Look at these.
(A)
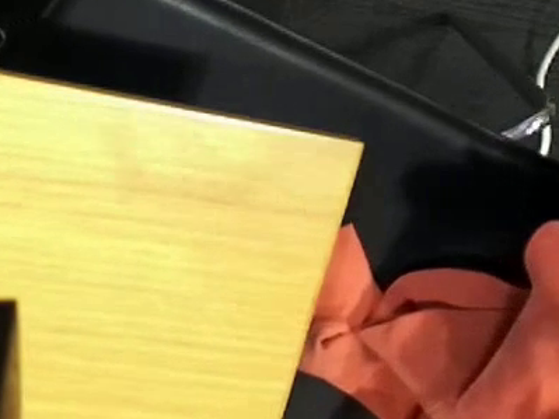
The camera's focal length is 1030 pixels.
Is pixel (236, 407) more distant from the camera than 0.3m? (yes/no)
Yes.
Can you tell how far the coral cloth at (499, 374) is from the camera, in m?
Relative to the camera, the coral cloth at (499, 374) sits at a depth of 0.694m.
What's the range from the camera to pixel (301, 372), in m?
From the viewpoint of this photo, pixel (301, 372) is 0.869m away.
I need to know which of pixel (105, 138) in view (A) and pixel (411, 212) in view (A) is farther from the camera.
Depth comparison of pixel (105, 138) in view (A) and pixel (411, 212) in view (A): the farther is pixel (411, 212) in view (A).
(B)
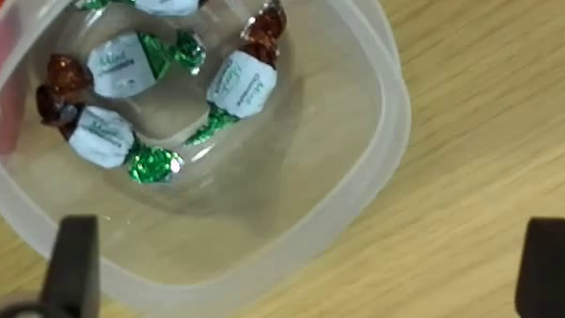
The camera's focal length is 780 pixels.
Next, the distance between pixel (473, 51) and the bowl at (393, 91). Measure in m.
A straight line from pixel (473, 51) to the bowl at (393, 91) would be 0.101m long.
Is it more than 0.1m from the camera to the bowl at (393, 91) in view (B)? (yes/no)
Yes.
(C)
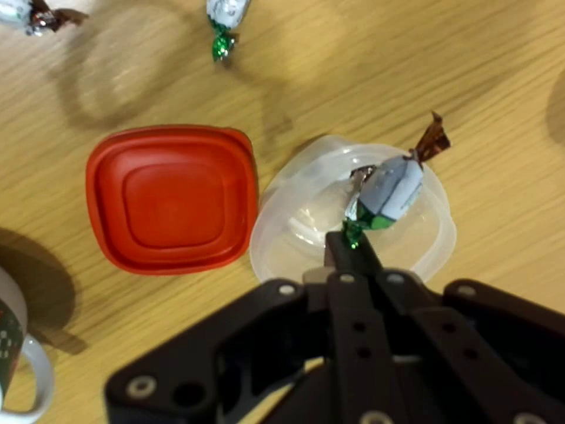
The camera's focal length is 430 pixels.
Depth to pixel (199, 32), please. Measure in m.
In this image, the depth of pixel (199, 32) is roughly 0.250m.
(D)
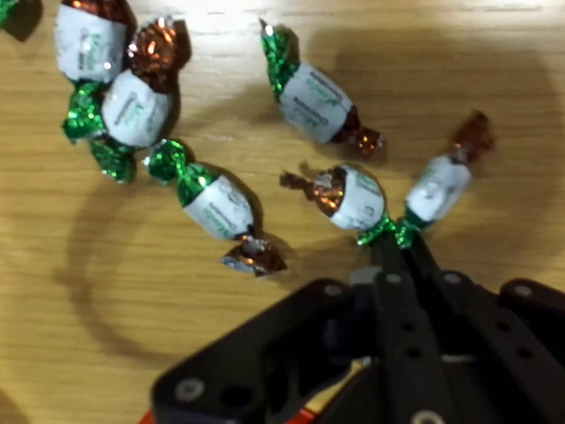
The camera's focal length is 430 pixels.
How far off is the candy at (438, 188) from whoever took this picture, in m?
In this image, the depth of the candy at (438, 188) is roughly 0.144m.
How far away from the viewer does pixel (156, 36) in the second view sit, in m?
From the look of it, pixel (156, 36) in the second view is 0.274m from the camera.
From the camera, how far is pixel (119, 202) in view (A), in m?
Seen from the camera, pixel (119, 202) in view (A) lies at a depth of 0.495m.
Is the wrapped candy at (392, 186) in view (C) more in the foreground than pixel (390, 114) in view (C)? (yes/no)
Yes.
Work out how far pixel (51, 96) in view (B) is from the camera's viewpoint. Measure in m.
Pixel (51, 96) in view (B) is at a depth of 0.271m.
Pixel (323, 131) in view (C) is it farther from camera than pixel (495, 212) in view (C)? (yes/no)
No.
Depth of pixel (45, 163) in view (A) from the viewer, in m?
Measured from the camera, pixel (45, 163) in view (A) is 0.479m away.
